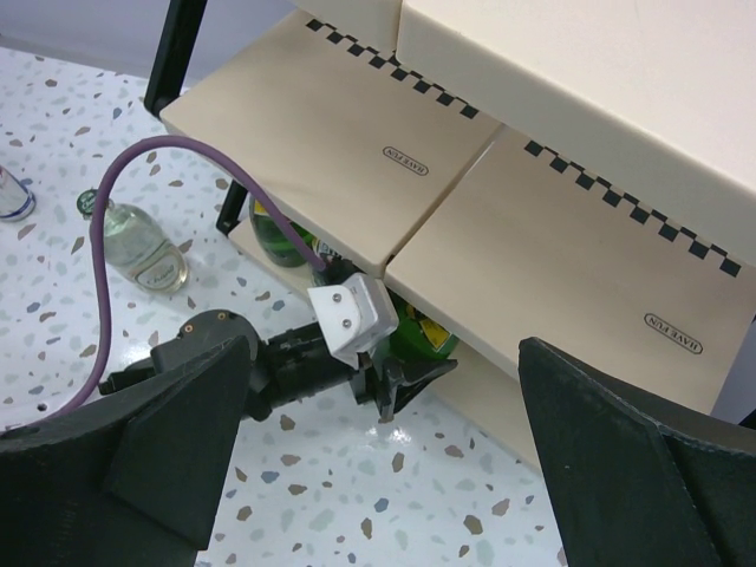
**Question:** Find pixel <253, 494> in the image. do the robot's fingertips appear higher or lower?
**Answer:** higher

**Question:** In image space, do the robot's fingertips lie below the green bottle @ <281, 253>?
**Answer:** yes

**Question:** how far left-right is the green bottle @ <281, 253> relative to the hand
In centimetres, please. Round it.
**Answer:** 12 cm left

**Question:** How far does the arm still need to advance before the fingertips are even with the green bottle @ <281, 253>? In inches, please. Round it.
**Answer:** 11 in

